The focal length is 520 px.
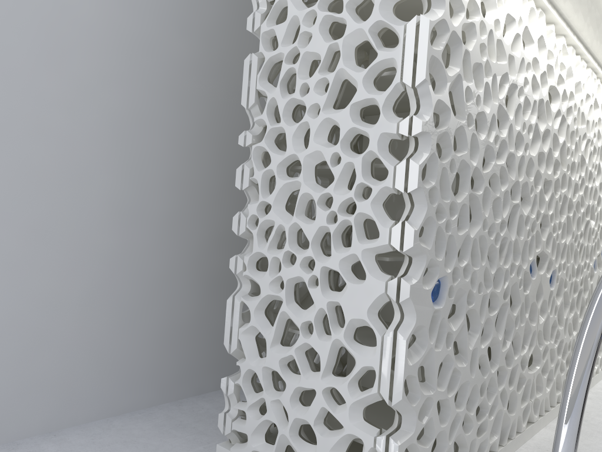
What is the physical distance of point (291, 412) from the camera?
2.86 metres

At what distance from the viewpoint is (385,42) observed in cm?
360

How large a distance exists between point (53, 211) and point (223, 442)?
1847 mm

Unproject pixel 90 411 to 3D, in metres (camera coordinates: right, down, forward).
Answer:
(-1.48, 1.31, 3.68)

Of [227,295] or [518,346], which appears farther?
[227,295]

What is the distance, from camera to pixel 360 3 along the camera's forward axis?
111 inches

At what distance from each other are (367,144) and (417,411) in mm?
1908

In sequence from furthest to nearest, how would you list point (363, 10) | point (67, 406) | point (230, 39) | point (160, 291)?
point (230, 39)
point (160, 291)
point (67, 406)
point (363, 10)

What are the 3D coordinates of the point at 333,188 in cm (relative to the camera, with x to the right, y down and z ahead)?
(17, -20, 274)

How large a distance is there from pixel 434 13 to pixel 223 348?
3.24 m

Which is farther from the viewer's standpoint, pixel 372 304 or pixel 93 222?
pixel 93 222

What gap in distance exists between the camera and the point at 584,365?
1.40 m

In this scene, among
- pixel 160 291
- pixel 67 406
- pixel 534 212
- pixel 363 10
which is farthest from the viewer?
pixel 160 291

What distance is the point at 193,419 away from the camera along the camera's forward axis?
12.7 feet

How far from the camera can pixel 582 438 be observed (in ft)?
13.3

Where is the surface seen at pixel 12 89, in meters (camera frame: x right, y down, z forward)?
(-1.76, -0.83, 3.18)

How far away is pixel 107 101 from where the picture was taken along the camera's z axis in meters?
3.65

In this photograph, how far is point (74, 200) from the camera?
3.51 metres

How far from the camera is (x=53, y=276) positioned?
3.43 m

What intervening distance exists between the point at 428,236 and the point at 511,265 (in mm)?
1225

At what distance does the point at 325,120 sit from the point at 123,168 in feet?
5.63

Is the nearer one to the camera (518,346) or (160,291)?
(518,346)

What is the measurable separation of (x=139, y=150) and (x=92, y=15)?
957 millimetres
